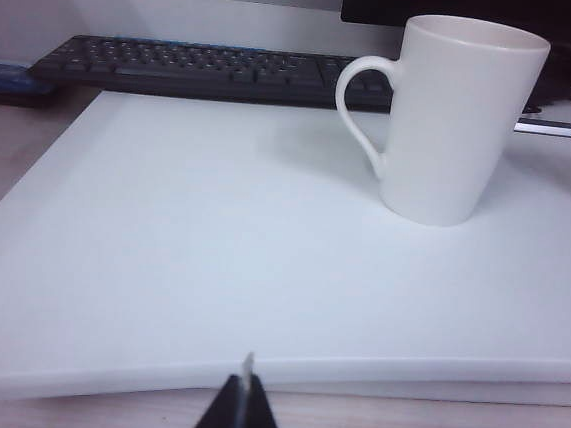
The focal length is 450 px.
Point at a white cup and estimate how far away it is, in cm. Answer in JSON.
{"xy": [463, 77], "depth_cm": 24.2}
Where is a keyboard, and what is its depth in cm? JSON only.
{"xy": [152, 67], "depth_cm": 46.3}
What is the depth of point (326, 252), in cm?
28.4
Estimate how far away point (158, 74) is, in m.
0.453
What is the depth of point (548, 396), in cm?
25.2
